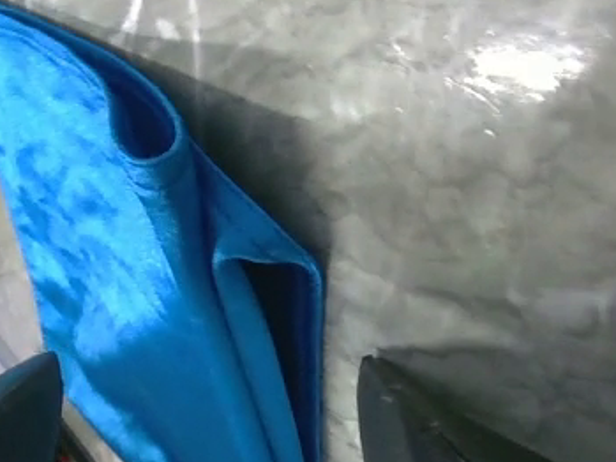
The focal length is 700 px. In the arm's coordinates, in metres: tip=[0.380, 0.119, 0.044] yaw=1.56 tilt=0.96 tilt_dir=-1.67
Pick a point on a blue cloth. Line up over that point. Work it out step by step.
Blue cloth: at (113, 242)
Going straight down, the gripper lands at: (273, 335)
Gap right in the image ≈ -0.103 m
Gap up in the image ≈ -0.052 m (as if seen from straight overhead; perspective puts the point's pixel above the landing spot)
Image right, in the arm's axes = (cos(yaw), sin(yaw)) = (cos(1.56), sin(1.56)) = (0.011, 1.000)
Image up, in the arm's axes = (-sin(yaw), cos(yaw)) = (-1.000, 0.011)
Move = gap right × image right + gap up × image up = -0.103 × (0.011, 1.000) + (-0.052) × (-1.000, 0.011) = (0.051, -0.104) m
Goal = tip + move = (0.380, 0.119) + (0.051, -0.104) = (0.431, 0.015) m
Length of the move = √(0.051² + (-0.104)²) = 0.116 m
Lined up already (within 0.02 m)? 0.116 ≥ 0.02, so no
